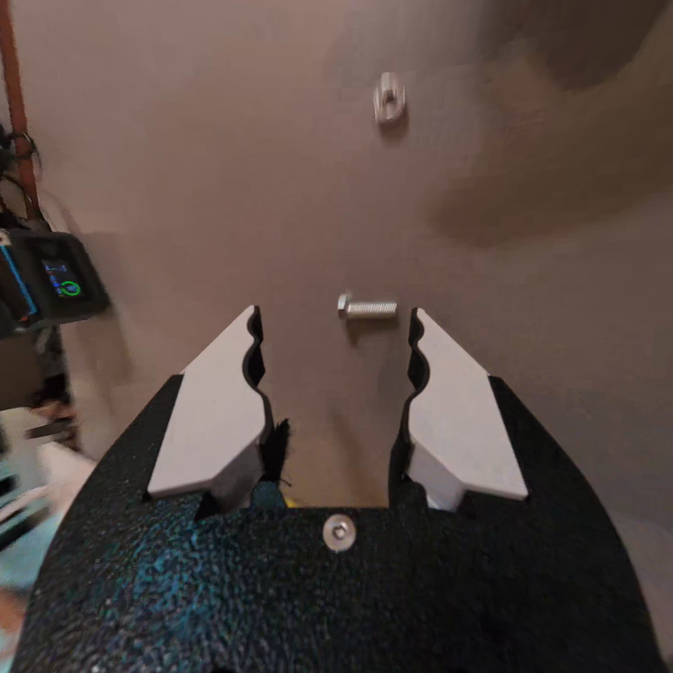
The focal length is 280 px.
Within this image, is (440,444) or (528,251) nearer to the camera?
(440,444)

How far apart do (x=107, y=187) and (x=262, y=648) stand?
318mm

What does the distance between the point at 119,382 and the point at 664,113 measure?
1.459 feet

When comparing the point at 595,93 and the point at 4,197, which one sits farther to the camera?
the point at 4,197

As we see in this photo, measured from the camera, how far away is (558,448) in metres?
0.068

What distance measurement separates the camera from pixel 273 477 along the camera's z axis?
261mm

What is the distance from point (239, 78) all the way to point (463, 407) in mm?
232

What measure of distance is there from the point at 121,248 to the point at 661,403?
395mm

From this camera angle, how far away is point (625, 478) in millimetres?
167

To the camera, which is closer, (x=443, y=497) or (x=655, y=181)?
(x=443, y=497)

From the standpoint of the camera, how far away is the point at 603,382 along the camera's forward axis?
15.8 cm

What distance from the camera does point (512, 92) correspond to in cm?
14.0

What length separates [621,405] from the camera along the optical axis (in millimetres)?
158

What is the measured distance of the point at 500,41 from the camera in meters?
0.137

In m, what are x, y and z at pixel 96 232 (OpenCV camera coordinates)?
(-0.217, -0.094, 0.255)

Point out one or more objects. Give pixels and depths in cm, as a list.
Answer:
- silver bolt (367, 311): 18.3 cm
- silver nut (389, 98): 15.6 cm
- grey table (510, 327): 16.7 cm

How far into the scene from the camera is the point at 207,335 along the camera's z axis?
0.805 feet

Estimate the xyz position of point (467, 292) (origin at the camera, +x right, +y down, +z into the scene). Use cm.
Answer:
(7.8, -2.6, 16.9)
